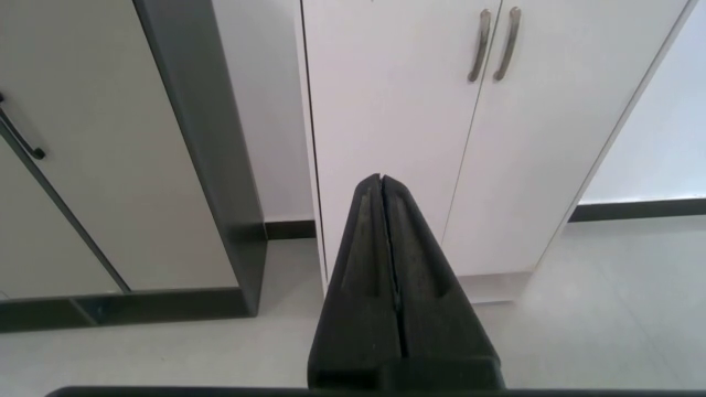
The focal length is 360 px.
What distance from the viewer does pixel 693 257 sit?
1.212 metres

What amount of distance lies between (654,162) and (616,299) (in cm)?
49.4

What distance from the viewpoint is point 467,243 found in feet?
2.947

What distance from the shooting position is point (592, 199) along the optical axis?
51.66 inches

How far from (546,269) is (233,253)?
0.984 m

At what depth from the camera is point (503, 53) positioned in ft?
1.831

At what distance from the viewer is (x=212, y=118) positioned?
2.465 feet

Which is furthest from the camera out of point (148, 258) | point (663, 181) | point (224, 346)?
point (663, 181)

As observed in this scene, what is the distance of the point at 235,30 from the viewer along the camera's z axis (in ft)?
2.697

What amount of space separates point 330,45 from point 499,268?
764 mm

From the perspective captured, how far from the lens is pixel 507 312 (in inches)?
42.87

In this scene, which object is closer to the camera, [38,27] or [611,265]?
[38,27]

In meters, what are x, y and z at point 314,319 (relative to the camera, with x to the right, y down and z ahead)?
(-0.100, 0.344, 1.081)

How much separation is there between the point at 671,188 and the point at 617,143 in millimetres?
403

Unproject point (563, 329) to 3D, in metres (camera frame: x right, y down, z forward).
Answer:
(0.633, 0.368, 1.052)

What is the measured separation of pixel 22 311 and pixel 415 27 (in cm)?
124.2

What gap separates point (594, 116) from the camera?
65.8 centimetres

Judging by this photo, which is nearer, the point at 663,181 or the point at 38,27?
the point at 38,27

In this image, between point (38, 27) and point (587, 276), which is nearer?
point (38, 27)

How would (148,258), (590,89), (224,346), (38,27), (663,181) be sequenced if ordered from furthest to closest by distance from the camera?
(663,181) → (224,346) → (148,258) → (590,89) → (38,27)

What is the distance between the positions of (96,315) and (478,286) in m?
1.126

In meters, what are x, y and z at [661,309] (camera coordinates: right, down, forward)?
(0.958, 0.320, 1.086)

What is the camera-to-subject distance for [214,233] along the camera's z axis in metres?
0.793
